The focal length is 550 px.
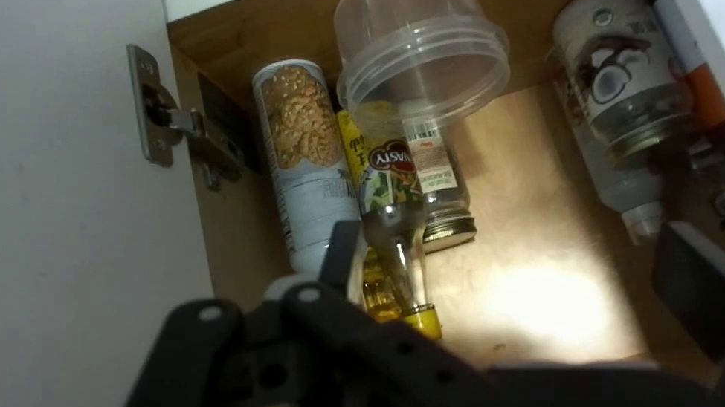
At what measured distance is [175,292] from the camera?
25.6 centimetres

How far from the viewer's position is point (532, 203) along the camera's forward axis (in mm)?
546

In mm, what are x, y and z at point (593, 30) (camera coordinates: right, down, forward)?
(182, -136, 413)

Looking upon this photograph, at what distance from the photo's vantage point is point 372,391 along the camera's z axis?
9.3 cm

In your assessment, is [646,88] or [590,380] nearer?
[590,380]

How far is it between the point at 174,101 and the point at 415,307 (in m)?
0.238

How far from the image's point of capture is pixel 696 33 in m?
0.267

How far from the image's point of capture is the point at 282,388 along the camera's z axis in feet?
0.385

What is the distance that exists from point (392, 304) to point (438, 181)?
12.3 centimetres

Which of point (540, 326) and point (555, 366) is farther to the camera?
point (540, 326)

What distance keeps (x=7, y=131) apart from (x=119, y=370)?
9.2 cm

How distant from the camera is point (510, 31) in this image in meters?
0.450

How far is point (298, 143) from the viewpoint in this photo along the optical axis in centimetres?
39.5

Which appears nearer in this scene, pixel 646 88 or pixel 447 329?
pixel 646 88

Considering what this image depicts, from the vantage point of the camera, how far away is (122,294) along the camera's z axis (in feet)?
0.733

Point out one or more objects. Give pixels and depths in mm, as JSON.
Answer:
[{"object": "door hinge", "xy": [160, 114], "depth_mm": 298}, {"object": "container", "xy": [417, 39], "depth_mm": 309}, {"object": "tall can", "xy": [303, 143], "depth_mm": 395}]

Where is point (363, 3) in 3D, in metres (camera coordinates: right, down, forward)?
(0.001, -0.126, 0.338)

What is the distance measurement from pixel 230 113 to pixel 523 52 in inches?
10.63
